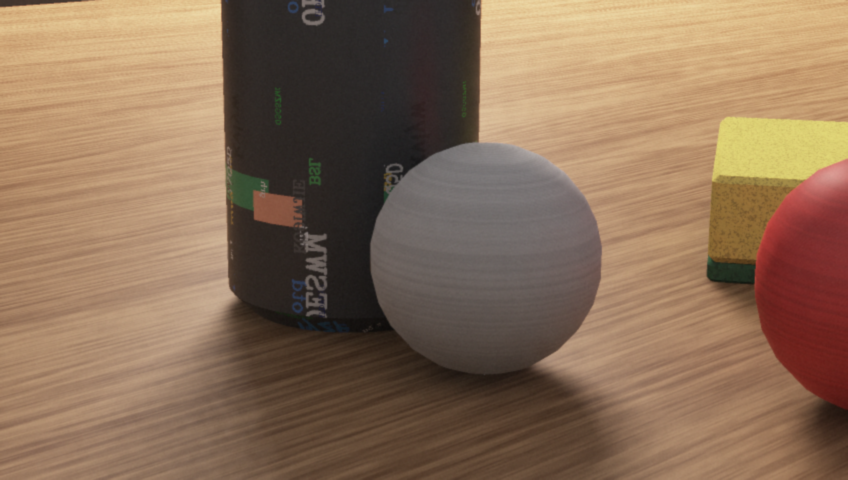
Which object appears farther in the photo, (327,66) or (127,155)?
(127,155)

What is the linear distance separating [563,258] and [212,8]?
87.8cm

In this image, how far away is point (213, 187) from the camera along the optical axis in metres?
0.56

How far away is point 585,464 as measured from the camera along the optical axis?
0.31 metres

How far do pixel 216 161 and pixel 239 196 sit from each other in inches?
8.50

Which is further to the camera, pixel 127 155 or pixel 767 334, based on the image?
pixel 127 155

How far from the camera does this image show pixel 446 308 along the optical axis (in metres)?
0.34

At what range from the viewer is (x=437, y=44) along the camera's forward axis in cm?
37.8

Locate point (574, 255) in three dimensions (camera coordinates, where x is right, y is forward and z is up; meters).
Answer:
(0.035, 0.342, -0.004)

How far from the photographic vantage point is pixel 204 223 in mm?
508

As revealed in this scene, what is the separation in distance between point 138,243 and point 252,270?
98 millimetres

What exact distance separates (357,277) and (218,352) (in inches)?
1.60

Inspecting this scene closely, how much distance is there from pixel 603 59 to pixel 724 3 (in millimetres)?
373

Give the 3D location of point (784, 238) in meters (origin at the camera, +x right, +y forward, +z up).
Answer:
(0.080, 0.328, 0.000)

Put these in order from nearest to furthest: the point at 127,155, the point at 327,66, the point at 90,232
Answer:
the point at 327,66
the point at 90,232
the point at 127,155

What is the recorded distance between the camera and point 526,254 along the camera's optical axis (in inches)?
13.19

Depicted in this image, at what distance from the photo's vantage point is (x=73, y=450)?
0.32m

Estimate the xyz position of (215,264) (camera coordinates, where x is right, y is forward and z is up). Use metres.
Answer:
(-0.065, 0.459, -0.008)

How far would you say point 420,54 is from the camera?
376mm

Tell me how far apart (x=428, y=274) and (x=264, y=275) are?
0.231 ft

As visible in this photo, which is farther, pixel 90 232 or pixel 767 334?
pixel 90 232

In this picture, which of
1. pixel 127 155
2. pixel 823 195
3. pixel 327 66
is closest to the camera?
pixel 823 195

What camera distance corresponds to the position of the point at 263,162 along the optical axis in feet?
1.26
